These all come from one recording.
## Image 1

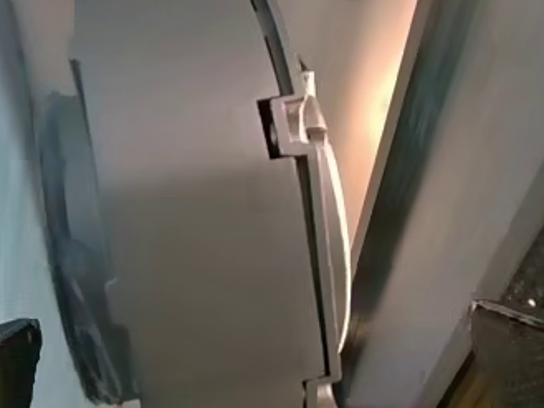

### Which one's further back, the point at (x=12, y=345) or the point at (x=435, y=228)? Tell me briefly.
I'd go with the point at (x=435, y=228).

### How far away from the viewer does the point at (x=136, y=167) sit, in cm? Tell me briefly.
Approximately 8.7 cm.

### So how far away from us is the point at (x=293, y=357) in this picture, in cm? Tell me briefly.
Close to 9.4 cm.

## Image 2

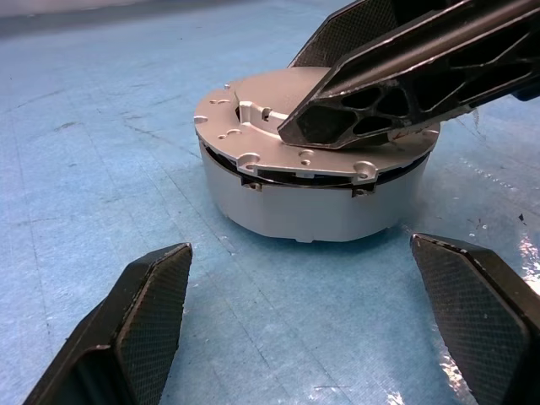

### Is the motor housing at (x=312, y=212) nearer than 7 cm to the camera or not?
nope

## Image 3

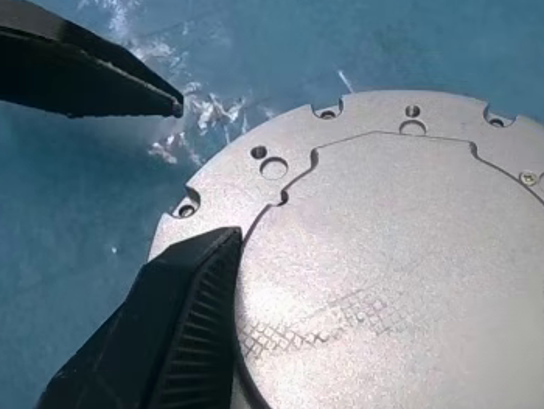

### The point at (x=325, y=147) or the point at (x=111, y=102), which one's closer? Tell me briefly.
I'd say the point at (x=325, y=147).

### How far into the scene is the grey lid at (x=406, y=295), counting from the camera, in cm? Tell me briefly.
The depth is 9.5 cm.

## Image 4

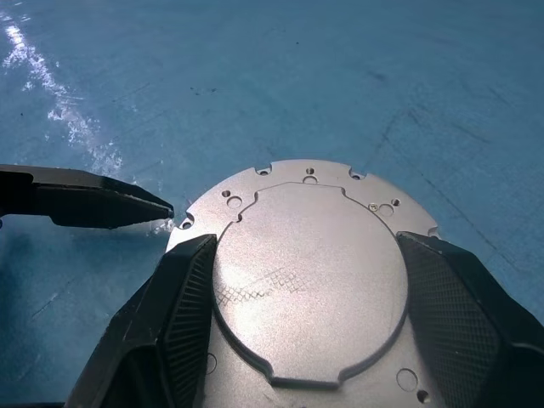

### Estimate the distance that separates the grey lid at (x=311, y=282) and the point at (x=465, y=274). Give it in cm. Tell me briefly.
About 3.9 cm apart.

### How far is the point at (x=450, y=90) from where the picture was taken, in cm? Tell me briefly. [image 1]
81.8 cm or so.

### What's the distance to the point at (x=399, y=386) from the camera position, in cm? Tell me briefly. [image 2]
Estimated at 9.2 cm.

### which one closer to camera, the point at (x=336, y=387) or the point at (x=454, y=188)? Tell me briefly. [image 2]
Closer: the point at (x=336, y=387)

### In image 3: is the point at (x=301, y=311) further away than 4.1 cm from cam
yep

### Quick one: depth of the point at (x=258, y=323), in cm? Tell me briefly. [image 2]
Approximately 10.7 cm.

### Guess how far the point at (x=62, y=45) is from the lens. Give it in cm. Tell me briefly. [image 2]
The point at (x=62, y=45) sits about 34.5 cm away.

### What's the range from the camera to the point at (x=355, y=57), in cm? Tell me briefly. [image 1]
90.8 cm or so.

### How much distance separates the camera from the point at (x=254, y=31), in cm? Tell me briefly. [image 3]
I'd say 18.7 cm.

